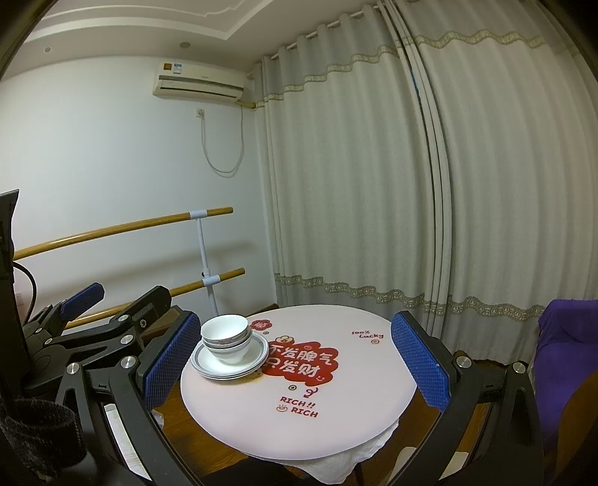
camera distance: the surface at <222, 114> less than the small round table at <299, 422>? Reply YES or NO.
NO

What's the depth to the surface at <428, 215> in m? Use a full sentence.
Looking through the camera, the surface at <428, 215> is about 1.1 metres away.

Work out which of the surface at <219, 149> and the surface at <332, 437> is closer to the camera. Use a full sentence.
For the surface at <219, 149> versus the surface at <332, 437>, closer to the camera is the surface at <332, 437>.

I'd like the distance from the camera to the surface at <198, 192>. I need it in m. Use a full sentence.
The depth of the surface at <198, 192> is 1.7 metres.

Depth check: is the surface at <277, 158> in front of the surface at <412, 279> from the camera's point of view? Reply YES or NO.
NO

